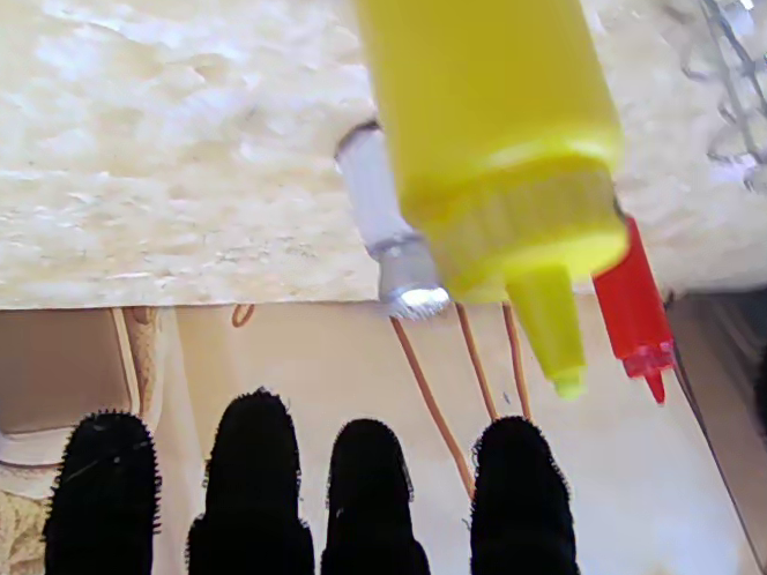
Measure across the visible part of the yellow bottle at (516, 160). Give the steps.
Physical size ≈ 4.3 cm
Edges: (398, 186), (622, 137)
Apparent size = √((622 - 398)² + (186 - 137)²) = 229 px
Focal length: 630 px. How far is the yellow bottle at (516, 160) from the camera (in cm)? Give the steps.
Distance = focal length · physical size / apparent size = 630 · 4.3 / 229 = 11.8 cm
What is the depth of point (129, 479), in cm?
10.7
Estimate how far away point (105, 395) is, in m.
0.438
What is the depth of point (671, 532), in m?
0.733
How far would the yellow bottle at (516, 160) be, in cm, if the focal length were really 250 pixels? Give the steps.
Distance = focal length · physical size / apparent size = 250 · 4.3 / 229 = 4.7 cm
